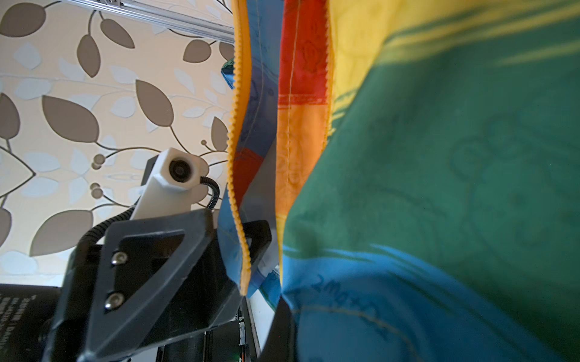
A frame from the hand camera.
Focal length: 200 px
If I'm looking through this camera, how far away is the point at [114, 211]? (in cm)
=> About 59.0 cm.
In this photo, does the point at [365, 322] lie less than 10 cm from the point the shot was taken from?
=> Yes.
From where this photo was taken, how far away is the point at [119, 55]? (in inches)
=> About 24.0 in.
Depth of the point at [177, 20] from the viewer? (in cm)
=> About 64.0 cm.
